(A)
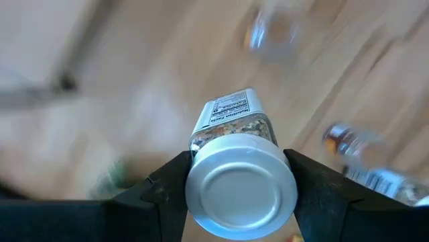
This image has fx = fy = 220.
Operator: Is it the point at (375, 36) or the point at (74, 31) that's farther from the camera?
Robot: The point at (375, 36).
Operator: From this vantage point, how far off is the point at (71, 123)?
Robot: Around 25.2 centimetres.
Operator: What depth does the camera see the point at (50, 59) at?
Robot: Around 19.6 centimetres.
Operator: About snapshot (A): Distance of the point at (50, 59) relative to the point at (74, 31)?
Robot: Around 3.3 centimetres.
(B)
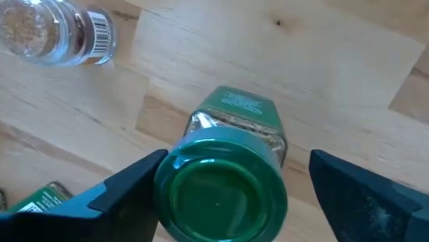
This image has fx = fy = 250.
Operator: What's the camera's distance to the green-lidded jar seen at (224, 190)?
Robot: Around 7.8 centimetres.
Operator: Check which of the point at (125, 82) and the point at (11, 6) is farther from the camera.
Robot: The point at (125, 82).
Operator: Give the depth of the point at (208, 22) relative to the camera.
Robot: Around 16.8 centimetres.
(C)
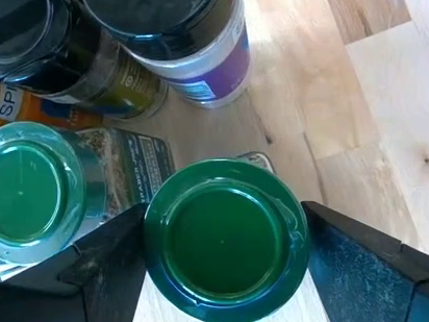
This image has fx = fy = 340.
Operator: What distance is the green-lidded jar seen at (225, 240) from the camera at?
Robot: Around 8.7 centimetres.
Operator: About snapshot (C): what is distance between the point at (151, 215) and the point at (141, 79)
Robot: Around 9.6 centimetres.
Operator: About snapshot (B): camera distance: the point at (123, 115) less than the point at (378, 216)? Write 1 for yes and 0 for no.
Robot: 0
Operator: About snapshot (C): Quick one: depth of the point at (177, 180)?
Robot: Around 8.9 centimetres.
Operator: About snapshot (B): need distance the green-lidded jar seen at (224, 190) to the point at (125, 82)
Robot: Around 14.1 centimetres.
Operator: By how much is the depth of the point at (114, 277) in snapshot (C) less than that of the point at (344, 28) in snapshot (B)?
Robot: 8.7 centimetres.
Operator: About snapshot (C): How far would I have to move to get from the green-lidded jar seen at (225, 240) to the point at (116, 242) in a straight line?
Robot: Around 2.8 centimetres.
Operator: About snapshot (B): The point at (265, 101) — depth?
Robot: Around 15.5 centimetres.
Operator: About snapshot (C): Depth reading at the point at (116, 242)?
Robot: Around 7.4 centimetres.
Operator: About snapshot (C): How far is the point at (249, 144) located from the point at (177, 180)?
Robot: Around 15.5 centimetres.
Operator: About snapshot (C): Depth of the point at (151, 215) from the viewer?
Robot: Around 9.1 centimetres.
